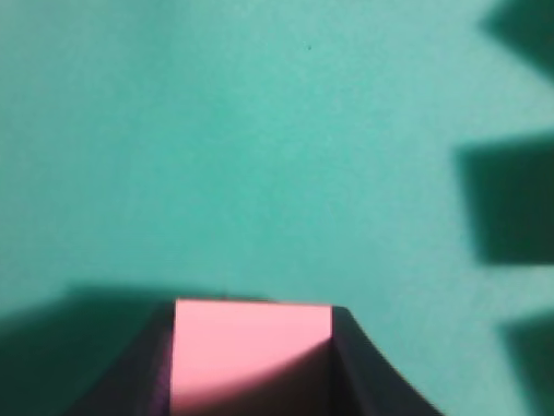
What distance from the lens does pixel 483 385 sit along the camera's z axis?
141 mm

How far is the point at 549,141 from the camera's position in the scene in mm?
141

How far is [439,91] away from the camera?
0.14m

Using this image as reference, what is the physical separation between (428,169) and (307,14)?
0.180ft

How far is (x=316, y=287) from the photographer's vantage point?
14.6cm

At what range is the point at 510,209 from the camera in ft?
0.46

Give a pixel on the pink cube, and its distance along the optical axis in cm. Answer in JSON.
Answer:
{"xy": [250, 377], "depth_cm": 9.9}

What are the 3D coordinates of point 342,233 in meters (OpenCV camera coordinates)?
(0.018, 0.007, 0.146)

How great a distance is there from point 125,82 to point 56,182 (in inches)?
1.43

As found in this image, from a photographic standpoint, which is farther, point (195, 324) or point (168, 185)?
point (168, 185)

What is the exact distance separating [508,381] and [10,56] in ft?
0.55

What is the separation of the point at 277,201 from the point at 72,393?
80mm

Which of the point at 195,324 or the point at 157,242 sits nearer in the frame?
the point at 195,324

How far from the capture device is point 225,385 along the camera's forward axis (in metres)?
0.10

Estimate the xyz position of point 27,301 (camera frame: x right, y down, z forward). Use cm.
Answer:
(-7.3, 2.8, 15.7)

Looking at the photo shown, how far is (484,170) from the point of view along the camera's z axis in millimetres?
142

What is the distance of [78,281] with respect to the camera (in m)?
0.15

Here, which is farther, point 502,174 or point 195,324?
point 502,174
